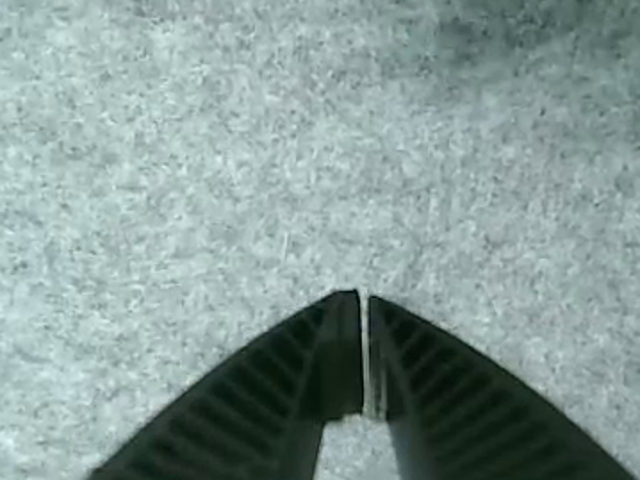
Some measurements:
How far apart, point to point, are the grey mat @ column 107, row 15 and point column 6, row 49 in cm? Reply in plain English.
My estimate is 2 cm.
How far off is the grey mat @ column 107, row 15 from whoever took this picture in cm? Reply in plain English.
It's 17 cm away.
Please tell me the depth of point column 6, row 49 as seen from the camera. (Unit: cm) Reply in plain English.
It's 17 cm away.
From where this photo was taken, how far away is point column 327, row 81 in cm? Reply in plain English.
Close to 17 cm.
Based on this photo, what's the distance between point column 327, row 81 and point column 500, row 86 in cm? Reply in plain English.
I'd say 4 cm.
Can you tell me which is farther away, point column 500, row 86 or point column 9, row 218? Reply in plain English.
Probably point column 9, row 218.
